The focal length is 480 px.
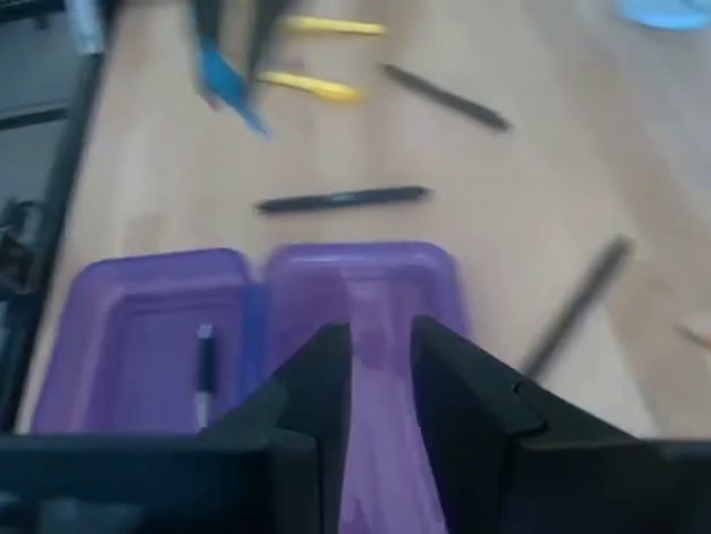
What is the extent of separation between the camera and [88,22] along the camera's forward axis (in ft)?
1.823

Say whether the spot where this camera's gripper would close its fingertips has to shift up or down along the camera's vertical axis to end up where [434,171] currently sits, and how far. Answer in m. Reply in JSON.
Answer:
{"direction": "up", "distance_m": 0.101}

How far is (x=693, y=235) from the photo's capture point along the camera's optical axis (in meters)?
0.362

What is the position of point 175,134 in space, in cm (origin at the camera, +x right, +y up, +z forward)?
(-18.0, 13.3, 47.1)

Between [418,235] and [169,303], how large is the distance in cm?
20.2

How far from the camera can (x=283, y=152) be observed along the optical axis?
17.47 inches

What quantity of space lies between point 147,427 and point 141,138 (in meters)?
0.294

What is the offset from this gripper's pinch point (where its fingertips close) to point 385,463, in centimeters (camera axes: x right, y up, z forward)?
(1.2, -10.2, 18.5)

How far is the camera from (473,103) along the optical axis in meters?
0.451

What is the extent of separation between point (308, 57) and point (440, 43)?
0.140 m

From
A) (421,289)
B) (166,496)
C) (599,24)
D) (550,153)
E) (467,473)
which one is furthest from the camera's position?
(599,24)

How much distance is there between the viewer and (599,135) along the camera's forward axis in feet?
1.375

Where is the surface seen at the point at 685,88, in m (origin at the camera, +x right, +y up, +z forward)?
(0.297, 0.161, 0.440)

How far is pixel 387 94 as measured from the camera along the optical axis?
1.546 ft

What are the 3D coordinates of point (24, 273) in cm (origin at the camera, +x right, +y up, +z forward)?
(-26.4, -0.5, 36.8)

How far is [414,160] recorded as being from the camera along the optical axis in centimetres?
42.3

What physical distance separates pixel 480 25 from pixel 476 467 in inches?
21.20

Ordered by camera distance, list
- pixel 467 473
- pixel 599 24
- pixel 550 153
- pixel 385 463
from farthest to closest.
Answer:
pixel 599 24 > pixel 550 153 > pixel 385 463 > pixel 467 473

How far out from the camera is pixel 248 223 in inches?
15.89

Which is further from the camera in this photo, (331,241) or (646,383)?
(331,241)

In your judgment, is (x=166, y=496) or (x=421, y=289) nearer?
(x=166, y=496)

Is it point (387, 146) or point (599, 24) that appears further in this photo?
point (599, 24)

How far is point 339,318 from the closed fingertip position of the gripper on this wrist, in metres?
0.241

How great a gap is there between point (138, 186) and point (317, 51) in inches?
9.47

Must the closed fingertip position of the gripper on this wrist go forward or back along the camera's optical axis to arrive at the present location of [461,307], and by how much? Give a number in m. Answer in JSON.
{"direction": "forward", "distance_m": 0.232}

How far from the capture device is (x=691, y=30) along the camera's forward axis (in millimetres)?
478

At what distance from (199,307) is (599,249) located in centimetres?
30.4
